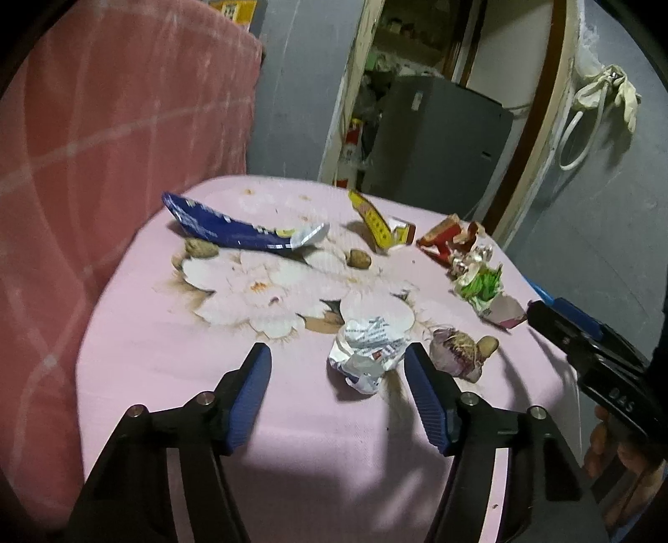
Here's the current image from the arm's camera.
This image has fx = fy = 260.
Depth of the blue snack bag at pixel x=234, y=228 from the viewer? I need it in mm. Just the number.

202

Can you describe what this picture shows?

A black gripper with blue pads reaches over a pink floral-covered table scattered with crumpled wrappers and a few small brownish lumps, with a second gripper at the right and a doorway behind.

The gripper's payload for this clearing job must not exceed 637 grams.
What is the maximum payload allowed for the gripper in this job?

637 grams

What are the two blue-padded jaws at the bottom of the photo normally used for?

Gripping and picking up objects

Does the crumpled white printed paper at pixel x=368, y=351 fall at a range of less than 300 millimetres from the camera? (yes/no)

Yes.

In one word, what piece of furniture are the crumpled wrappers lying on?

Table

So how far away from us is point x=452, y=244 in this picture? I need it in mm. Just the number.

292

